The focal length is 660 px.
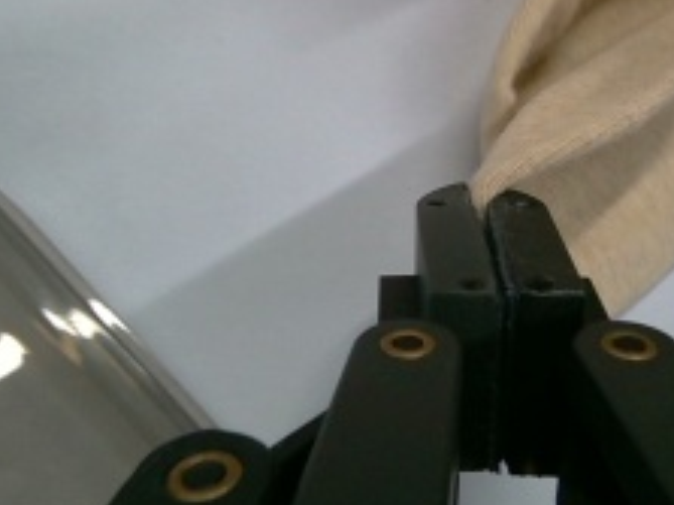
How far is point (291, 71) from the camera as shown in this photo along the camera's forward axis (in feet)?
0.434

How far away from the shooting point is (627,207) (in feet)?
0.456

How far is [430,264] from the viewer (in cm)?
8.6

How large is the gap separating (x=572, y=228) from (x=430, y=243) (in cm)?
5.1

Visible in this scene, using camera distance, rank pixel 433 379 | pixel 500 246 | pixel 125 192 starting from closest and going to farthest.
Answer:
1. pixel 433 379
2. pixel 500 246
3. pixel 125 192

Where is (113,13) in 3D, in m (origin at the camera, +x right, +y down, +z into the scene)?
(-0.041, -0.045, 0.127)

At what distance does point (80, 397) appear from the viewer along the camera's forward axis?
0.315ft

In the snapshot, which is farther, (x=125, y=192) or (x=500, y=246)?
(x=125, y=192)

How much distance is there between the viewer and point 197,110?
0.123m

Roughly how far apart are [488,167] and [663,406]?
0.064 meters

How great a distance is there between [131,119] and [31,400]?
5.0 cm

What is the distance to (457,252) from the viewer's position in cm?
8.8

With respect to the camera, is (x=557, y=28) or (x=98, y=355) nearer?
(x=98, y=355)

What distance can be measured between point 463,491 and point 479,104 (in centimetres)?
7.8

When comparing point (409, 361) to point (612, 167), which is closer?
point (409, 361)

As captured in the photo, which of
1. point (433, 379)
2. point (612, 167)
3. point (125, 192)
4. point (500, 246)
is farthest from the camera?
point (612, 167)

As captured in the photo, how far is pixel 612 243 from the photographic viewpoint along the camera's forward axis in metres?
0.130

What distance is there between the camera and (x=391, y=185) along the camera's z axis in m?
0.127

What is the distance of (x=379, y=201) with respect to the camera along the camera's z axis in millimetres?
125

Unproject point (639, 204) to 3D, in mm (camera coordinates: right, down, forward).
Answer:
(68, -11, 141)

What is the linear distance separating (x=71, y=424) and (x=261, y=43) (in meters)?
0.079

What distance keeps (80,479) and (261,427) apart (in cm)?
2.5

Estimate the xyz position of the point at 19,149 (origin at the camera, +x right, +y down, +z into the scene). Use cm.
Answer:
(-5.1, -1.7, 11.2)
